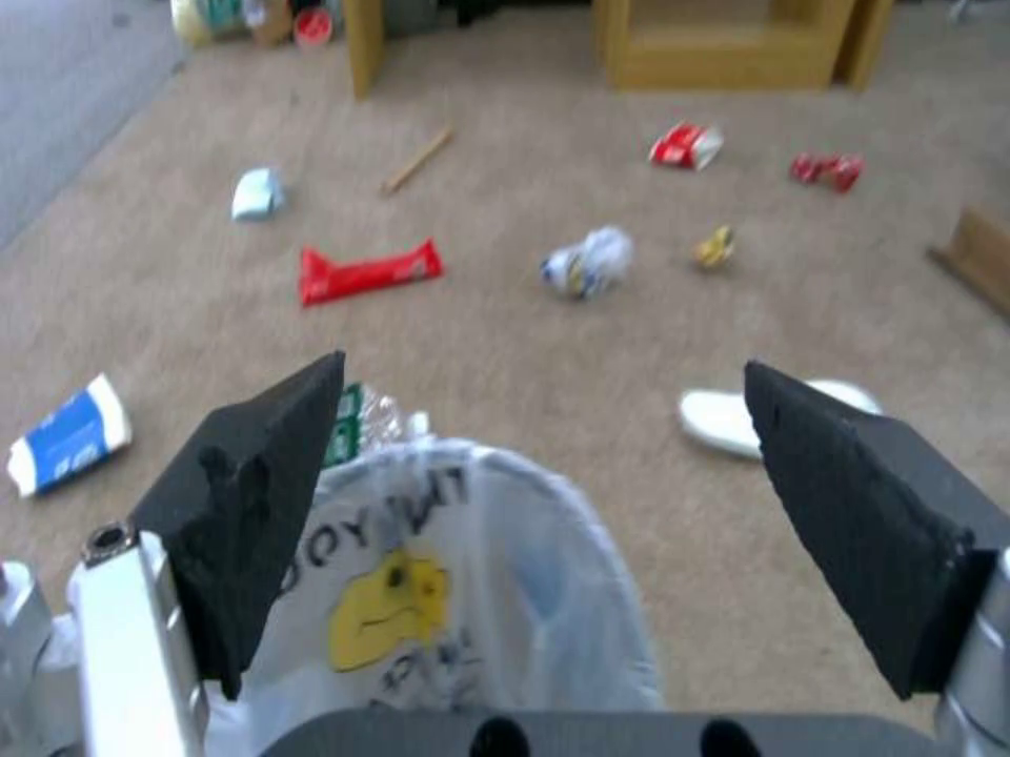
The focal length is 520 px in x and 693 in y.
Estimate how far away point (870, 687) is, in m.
0.489
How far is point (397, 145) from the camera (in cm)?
116.3
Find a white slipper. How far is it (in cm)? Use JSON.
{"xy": [713, 416], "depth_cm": 65.3}
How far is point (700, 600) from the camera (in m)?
0.540
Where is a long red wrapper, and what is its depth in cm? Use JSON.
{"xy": [324, 282], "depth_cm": 82.2}
